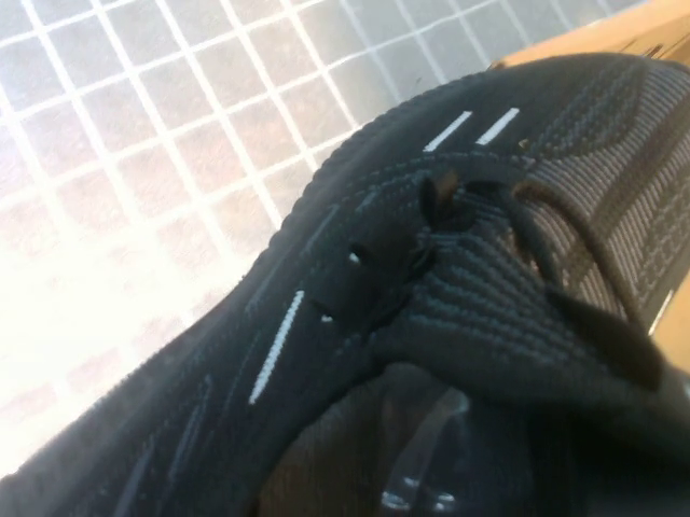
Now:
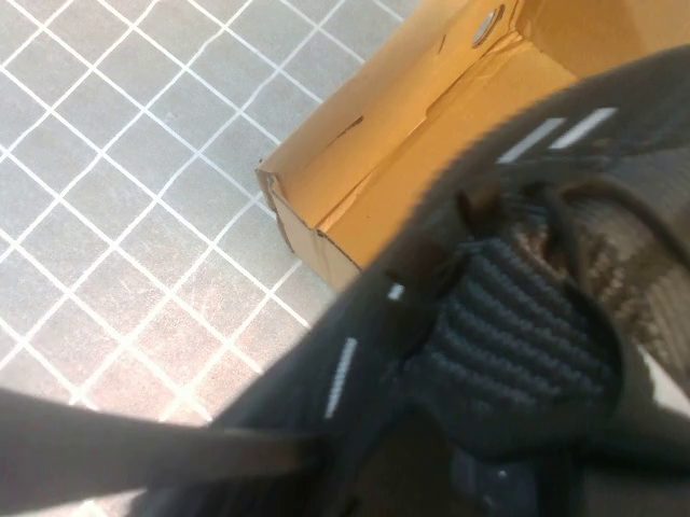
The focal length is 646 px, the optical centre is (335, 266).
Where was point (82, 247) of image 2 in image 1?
[242, 83]
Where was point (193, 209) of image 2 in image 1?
[346, 95]
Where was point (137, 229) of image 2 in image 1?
[294, 90]
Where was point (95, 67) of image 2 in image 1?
out of view
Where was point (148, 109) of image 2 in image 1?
out of view
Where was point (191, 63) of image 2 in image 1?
out of view
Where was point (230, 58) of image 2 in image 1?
out of view
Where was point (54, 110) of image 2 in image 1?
out of view
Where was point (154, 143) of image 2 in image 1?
[332, 27]
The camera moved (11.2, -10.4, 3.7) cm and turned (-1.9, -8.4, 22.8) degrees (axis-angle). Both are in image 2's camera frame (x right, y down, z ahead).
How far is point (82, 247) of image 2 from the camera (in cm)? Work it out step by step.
In image 1: (242, 83)
Lens distortion: small
Without the rotation = (242, 83) rotated by (1.9, 8.4, -22.8) degrees = (267, 95)
Parallax in x = 267 - 82 = 185 px
Pixels from centre = 267 - 335 = -68 px
Depth = (focal length · move right - pixels from centre · move ahead) / parallax = (646 · 11.2 - (-68) · 3.7) / 185 = (7235.2 - (-251.6)) / 185 = 7486.8 / 185 = 40.5 cm
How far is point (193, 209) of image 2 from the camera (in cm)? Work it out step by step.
In image 1: (346, 95)
Lens distortion: small
Without the rotation = (346, 95) rotated by (1.9, 8.4, -22.8) degrees = (367, 62)
Parallax in x = 367 - 193 = 174 px
Pixels from centre = 367 - 335 = 32 px
Depth = (focal length · move right - pixels from centre · move ahead) / parallax = (646 · 11.2 - 32 · 3.7) / 174 = (7235.2 - 118.4) / 174 = 7116.8 / 174 = 40.9 cm
